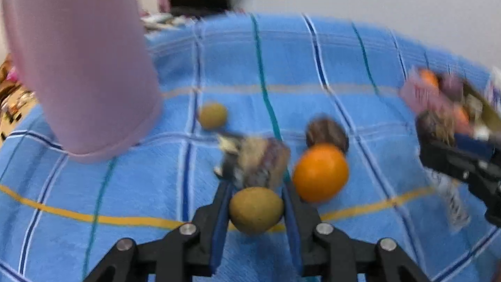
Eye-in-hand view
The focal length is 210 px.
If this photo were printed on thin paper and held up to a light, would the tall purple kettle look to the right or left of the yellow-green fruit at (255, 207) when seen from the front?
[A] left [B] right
A
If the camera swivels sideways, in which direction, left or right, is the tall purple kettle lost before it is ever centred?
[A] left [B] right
B
